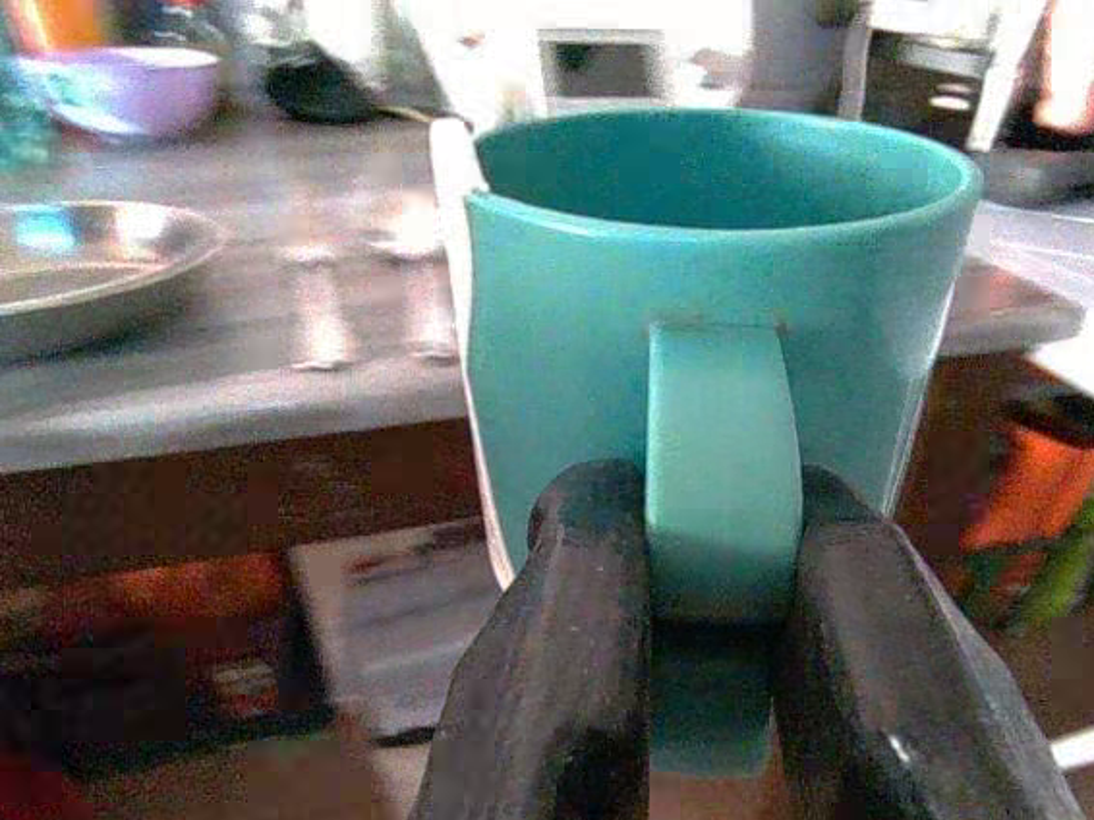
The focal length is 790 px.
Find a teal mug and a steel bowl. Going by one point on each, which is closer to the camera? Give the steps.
Teal mug: pixel (702, 296), depth ≈ 8.5 cm
Steel bowl: pixel (91, 269), depth ≈ 38.0 cm
Depths: 8.5 < 38.0
Closer: teal mug
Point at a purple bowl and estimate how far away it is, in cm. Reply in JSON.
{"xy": [105, 89], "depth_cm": 62.3}
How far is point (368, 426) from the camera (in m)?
0.310
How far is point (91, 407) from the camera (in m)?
0.291
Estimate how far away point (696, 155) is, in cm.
15.5
